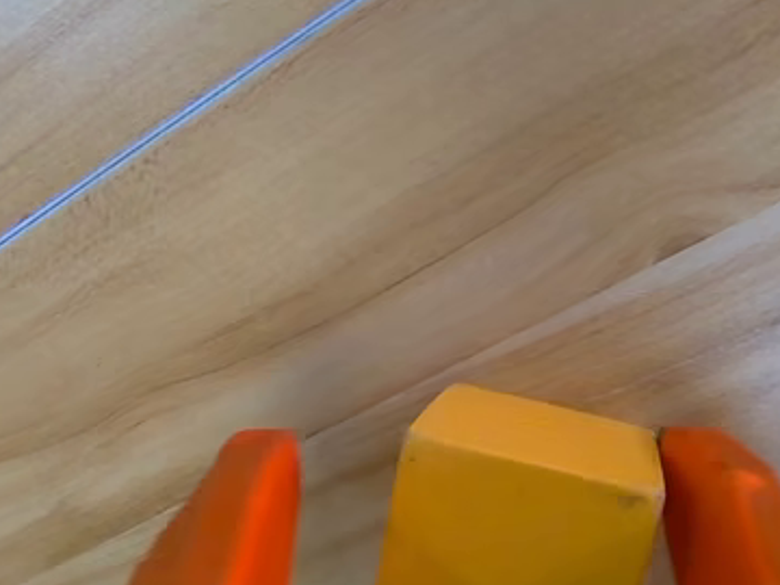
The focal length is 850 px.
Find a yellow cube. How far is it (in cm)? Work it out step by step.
Pixel: (523, 523)
Opposite edges: (391, 512), (645, 569)
Span in the image = √((645 - 391)² + (569 - 512)²) = 260 px
Actual span ≈ 3.8 cm
Depth = focal length · actual span / span in the image = 850 · 3.8 / 260 = 12.4 cm
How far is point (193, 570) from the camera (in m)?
0.106
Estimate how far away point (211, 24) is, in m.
0.157
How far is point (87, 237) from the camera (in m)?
0.171
